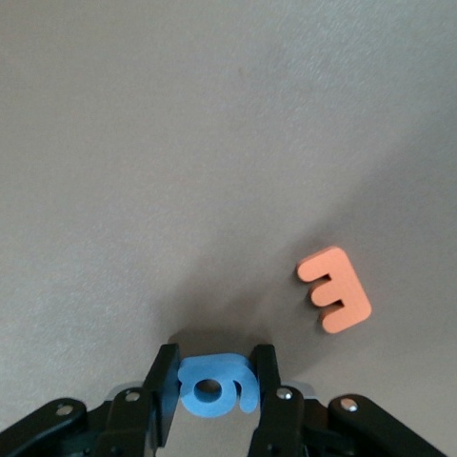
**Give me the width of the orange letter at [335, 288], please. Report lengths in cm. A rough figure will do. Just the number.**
2

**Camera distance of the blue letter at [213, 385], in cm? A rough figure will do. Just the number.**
16

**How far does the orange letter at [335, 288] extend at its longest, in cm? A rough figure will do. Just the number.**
3

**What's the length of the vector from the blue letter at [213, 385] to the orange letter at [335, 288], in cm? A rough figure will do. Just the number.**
7

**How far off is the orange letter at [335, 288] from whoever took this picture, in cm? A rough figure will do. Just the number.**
15

